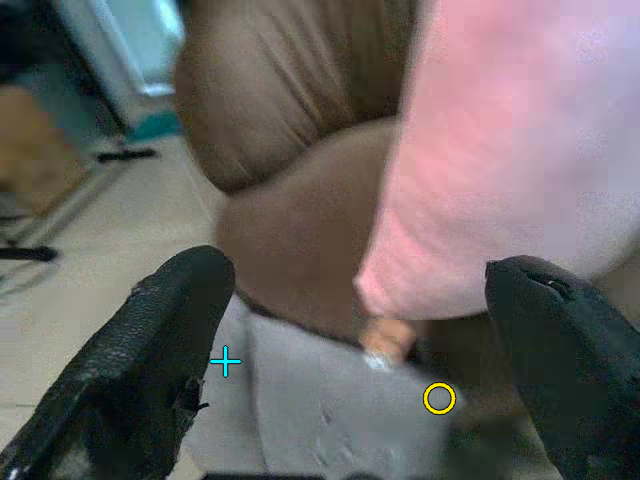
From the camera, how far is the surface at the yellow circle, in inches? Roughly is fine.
16 inches

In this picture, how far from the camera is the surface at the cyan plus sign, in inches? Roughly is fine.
21 inches

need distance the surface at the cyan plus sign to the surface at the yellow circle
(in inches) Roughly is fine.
11 inches

